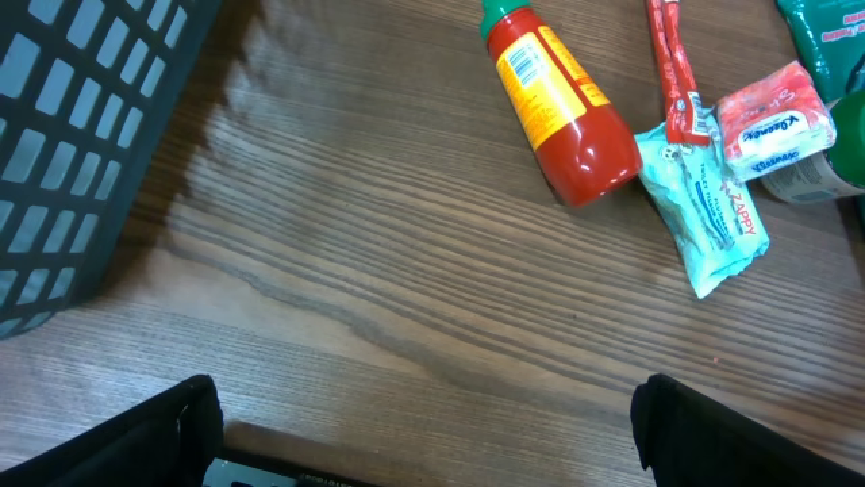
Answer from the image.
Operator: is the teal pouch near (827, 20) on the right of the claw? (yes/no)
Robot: Yes
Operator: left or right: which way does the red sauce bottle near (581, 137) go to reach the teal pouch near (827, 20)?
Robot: Right
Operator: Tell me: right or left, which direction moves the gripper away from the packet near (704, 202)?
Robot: Left
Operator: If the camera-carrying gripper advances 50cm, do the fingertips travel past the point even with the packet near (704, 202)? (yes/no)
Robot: Yes
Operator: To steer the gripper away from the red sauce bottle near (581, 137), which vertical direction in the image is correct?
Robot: Down
